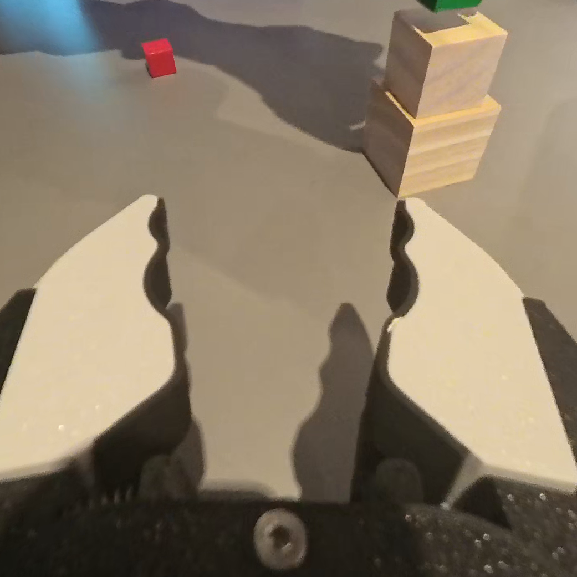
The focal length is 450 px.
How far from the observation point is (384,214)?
0.822 ft

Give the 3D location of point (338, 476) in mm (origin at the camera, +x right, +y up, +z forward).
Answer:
(18, -67, 177)

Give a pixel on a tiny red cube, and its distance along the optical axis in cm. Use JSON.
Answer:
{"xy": [159, 57], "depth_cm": 32.1}

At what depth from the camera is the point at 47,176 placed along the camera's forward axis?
0.272m

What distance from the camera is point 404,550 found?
0.053 meters

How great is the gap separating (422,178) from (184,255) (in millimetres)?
140

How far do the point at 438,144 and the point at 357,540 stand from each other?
218 mm

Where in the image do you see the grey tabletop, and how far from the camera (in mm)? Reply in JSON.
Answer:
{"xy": [50, 172], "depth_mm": 274}

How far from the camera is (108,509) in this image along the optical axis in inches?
2.17

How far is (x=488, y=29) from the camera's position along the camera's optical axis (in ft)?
0.633

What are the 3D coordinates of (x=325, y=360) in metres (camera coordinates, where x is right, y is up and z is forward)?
(0.016, -0.029, 0.202)

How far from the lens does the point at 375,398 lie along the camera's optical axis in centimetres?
8.1

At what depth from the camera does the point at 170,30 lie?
0.381 metres

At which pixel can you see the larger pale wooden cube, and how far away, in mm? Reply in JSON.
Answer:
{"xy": [430, 146], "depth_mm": 229}

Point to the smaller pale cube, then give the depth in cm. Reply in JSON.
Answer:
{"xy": [442, 64], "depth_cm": 19.4}

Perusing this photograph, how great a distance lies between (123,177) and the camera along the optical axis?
0.885 ft
